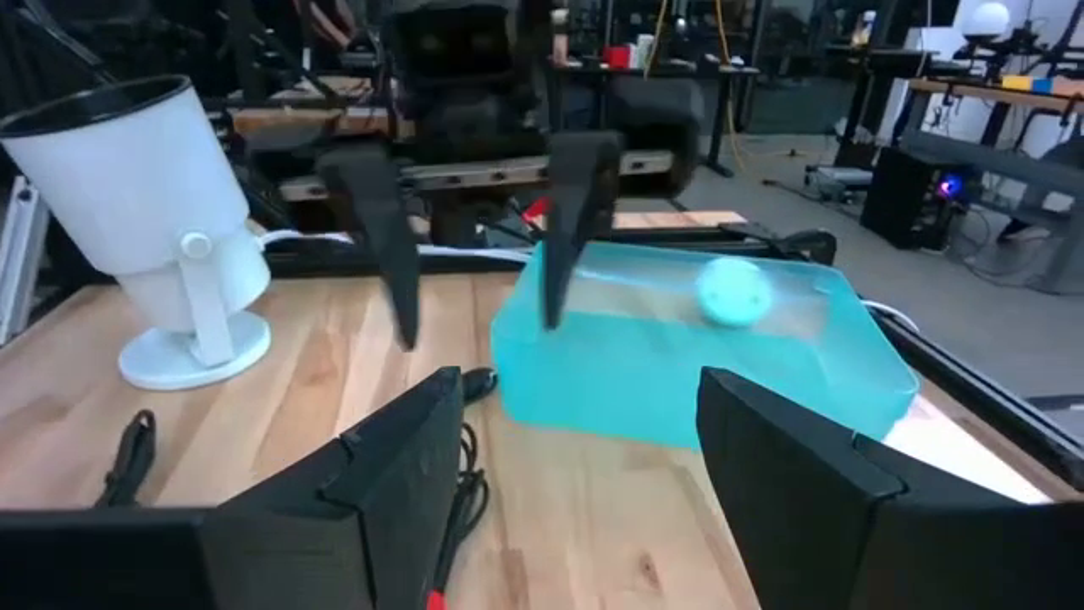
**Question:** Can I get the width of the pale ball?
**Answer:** About 6.3 centimetres

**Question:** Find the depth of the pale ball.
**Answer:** About 48.1 centimetres

